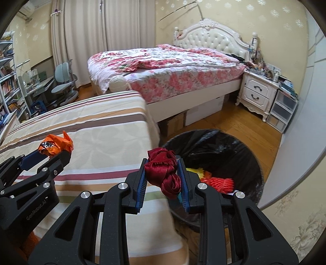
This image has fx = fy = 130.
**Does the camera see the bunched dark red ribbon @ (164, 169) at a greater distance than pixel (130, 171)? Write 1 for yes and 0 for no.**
0

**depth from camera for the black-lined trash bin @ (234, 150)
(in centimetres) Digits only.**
31.3

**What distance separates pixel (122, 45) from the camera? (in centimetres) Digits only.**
228.7

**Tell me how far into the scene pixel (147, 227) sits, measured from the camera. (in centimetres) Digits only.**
11.8

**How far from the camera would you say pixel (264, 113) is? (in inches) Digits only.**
49.8

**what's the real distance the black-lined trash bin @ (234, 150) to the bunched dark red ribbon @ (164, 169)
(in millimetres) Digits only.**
295

